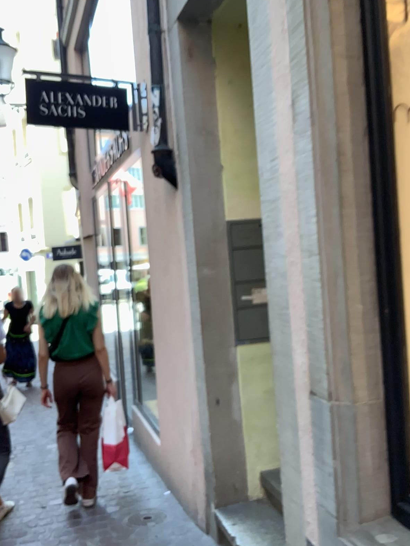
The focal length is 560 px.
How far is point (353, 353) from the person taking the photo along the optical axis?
1.61m

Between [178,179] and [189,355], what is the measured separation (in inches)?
38.6

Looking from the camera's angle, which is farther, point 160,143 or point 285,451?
point 160,143

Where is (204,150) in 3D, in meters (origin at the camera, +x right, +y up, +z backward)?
(0.00, 0.64, -2.93)

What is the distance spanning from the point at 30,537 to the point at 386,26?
10.5ft

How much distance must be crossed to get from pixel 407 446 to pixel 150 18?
2.67 m

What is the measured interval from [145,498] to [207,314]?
1.56 m

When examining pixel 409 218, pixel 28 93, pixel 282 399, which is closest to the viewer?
pixel 409 218

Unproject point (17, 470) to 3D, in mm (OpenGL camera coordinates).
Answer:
(-1529, -1612, -4512)

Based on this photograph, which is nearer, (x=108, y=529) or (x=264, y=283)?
(x=264, y=283)

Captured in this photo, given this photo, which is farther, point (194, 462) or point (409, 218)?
point (194, 462)

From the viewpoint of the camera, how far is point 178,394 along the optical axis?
11.3 ft

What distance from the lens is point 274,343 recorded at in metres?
2.04

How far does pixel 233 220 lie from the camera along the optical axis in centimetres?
302

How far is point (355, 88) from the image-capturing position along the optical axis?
1.58 metres

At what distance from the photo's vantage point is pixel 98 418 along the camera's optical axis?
12.3 ft

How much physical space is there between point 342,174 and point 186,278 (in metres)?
1.48

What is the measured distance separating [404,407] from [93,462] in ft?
8.78

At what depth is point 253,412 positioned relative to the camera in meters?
3.01

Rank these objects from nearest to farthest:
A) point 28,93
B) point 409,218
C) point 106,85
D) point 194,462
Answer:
point 409,218
point 194,462
point 28,93
point 106,85

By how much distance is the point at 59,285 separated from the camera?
146 inches

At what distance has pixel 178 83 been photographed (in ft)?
9.98

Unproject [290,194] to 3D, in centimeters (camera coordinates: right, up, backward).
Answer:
(27, 25, -177)
